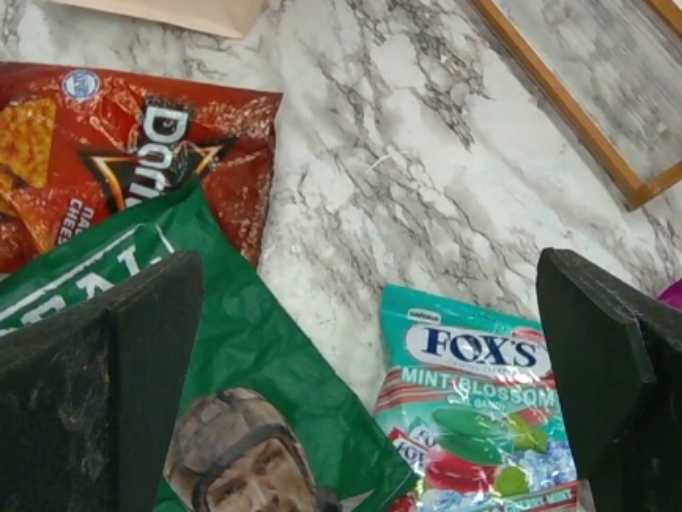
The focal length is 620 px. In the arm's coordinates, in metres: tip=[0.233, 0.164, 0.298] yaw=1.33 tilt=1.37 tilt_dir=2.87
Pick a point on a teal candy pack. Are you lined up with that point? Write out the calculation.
Teal candy pack: at (467, 408)
Going straight down, the gripper lands at: (306, 409)
Error right in the picture ≈ 0.098 m
Error up in the picture ≈ 0.001 m
Picture right, in the arm's axes = (cos(yaw), sin(yaw)) = (cos(1.33), sin(1.33)) = (0.238, 0.971)
Picture up, in the arm's axes = (-sin(yaw), cos(yaw)) = (-0.971, 0.238)
Move = error right × picture right + error up × picture up = 0.098 × (0.238, 0.971) + 0.001 × (-0.971, 0.238) = (0.022, 0.095) m
New position = tip + move = (0.233, 0.164) + (0.022, 0.095) = (0.255, 0.259) m
Length of the move = √(0.022² + 0.095²) = 0.098 m
Lined up (within 0.02 m)? 0.098 ≥ 0.02, so no
